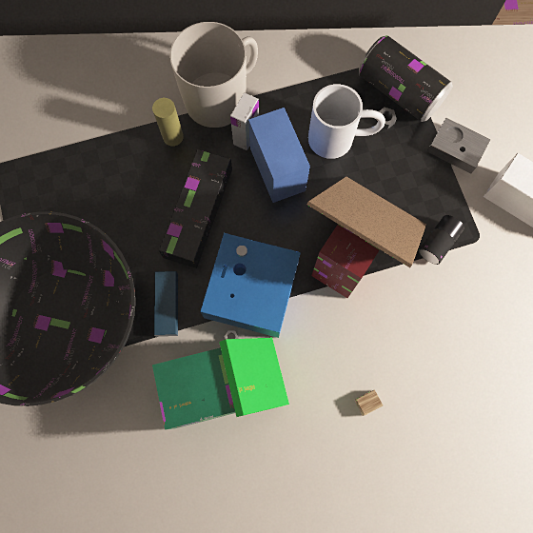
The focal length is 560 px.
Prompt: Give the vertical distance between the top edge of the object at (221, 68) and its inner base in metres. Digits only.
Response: 0.107

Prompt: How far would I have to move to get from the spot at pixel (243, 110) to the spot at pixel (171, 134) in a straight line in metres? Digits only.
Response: 0.113

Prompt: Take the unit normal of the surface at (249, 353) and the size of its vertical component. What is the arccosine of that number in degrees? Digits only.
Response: 57

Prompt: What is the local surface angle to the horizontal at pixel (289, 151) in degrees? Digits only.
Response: 0

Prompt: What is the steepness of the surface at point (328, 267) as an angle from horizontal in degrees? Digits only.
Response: 90

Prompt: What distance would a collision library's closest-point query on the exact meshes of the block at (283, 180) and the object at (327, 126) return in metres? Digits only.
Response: 0.032

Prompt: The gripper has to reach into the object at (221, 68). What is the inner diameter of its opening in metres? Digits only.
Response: 0.095

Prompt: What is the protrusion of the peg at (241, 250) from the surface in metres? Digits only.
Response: 0.007

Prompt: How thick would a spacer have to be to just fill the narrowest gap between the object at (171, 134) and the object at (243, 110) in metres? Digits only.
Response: 0.074

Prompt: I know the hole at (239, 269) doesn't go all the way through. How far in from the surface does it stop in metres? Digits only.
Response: 0.021

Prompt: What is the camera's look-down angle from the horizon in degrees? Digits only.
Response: 75

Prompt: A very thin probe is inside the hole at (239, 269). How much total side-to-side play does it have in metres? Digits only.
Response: 0.017

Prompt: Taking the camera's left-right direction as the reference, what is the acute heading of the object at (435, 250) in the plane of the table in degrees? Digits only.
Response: 52

